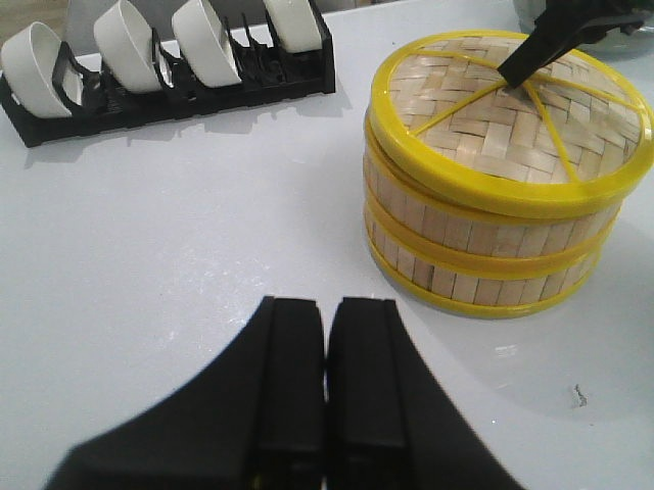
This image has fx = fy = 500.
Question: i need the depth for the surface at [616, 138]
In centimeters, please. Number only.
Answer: 35.9

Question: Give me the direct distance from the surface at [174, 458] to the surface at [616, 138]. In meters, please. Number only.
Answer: 0.382

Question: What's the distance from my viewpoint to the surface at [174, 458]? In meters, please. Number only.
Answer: 0.064

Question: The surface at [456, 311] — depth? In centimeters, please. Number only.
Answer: 43.2

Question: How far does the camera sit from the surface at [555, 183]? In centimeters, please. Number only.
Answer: 33.6

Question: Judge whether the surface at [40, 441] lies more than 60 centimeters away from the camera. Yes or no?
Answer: No

